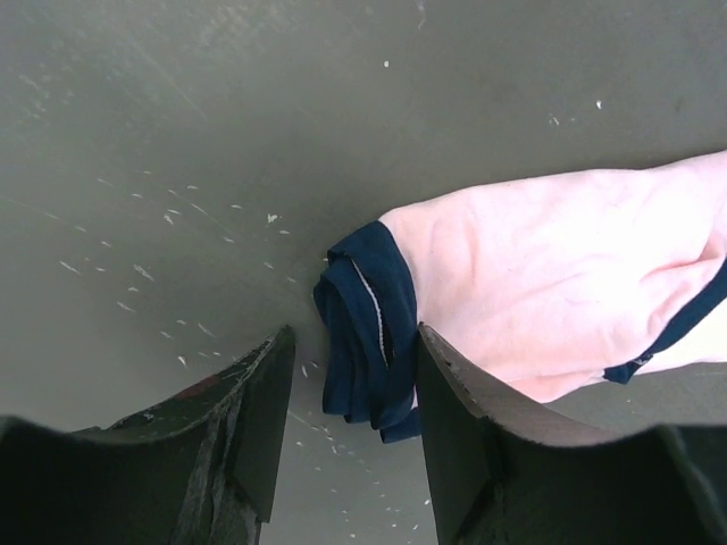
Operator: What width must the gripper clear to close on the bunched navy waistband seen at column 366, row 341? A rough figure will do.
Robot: 0.03 m
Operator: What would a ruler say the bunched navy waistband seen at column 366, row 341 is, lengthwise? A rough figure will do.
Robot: 0.07 m
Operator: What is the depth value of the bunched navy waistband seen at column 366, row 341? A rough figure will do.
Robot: 0.13 m
